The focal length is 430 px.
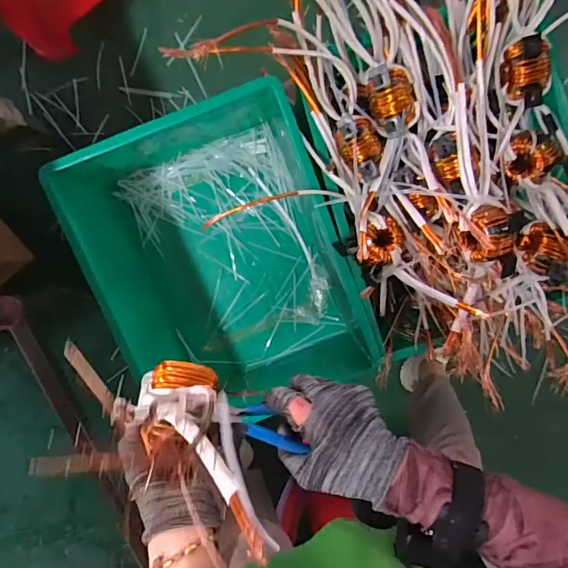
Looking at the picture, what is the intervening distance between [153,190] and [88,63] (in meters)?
0.379

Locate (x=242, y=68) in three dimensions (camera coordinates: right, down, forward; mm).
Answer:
(-94, -499, 1014)

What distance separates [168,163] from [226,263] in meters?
0.238

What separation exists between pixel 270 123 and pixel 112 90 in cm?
41.8

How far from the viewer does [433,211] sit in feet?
2.298

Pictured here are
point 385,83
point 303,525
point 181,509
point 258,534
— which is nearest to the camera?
point 258,534

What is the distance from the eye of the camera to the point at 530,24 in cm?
68.0

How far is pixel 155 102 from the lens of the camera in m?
1.036

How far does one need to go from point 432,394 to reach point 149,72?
38.64 inches

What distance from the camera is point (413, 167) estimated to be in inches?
27.08

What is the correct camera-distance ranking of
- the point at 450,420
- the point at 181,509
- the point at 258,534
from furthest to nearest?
1. the point at 450,420
2. the point at 181,509
3. the point at 258,534

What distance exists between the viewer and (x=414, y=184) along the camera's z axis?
2.230 ft

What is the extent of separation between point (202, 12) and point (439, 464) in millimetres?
1043

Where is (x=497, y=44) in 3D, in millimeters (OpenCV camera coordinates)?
(336, -375, 678)

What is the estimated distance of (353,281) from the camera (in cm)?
74.2

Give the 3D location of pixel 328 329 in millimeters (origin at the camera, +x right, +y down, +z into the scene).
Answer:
(99, 101, 959)

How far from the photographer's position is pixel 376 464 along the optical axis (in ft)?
1.166

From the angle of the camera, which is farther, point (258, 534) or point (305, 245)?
point (305, 245)

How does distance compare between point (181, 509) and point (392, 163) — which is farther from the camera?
point (392, 163)

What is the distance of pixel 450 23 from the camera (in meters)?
0.680

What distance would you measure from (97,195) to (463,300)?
0.696 metres

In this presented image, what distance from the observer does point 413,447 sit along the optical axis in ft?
1.211

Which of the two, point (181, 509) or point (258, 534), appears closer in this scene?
point (258, 534)
